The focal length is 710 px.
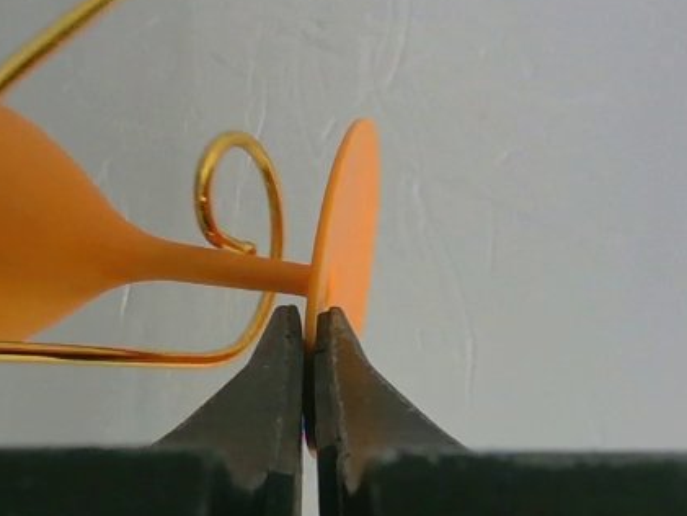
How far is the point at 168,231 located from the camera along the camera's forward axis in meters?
0.430

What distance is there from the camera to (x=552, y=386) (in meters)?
0.367

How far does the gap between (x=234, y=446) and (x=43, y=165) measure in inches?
4.15

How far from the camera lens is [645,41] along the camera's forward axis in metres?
0.364

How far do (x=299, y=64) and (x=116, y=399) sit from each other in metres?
0.232

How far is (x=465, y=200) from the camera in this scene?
1.261 feet

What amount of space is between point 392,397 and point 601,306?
0.968ft

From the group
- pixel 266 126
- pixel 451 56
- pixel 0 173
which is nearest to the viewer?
pixel 0 173

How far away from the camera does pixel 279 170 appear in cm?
41.4

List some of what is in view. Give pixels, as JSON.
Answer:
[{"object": "orange wine glass", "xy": [13, 221]}]

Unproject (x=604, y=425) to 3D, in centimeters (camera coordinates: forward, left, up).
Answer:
(36.0, -13.1, -8.4)

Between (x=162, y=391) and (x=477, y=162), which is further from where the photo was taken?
(x=162, y=391)

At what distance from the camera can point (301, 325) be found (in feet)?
0.427

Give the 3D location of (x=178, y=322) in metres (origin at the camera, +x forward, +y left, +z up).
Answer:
(0.425, 0.100, -0.039)

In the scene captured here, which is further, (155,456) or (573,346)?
(573,346)

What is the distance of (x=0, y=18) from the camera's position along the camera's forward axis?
468 millimetres

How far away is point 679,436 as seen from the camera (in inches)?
13.80

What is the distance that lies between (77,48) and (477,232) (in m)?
0.285
